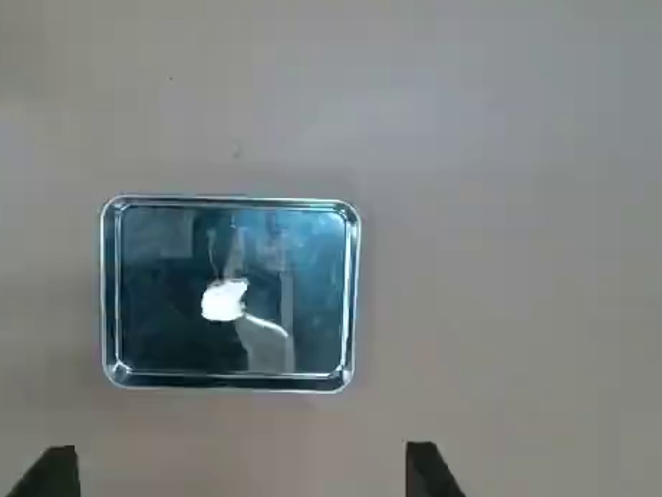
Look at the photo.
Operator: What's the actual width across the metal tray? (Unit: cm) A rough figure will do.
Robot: The real-world width of the metal tray is close to 27 cm.
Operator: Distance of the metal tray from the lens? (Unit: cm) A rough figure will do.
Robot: The z-distance from the camera to the metal tray is 59 cm.
